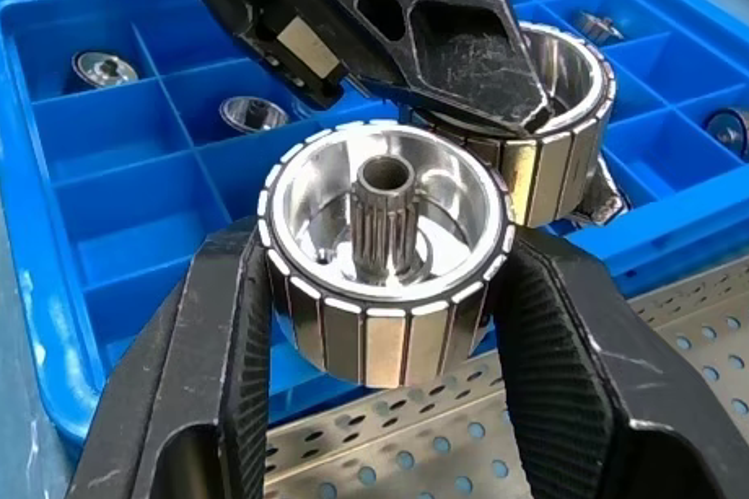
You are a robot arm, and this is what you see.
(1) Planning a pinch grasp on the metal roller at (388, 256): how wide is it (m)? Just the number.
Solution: 0.03
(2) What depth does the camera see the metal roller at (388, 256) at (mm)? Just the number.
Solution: 90
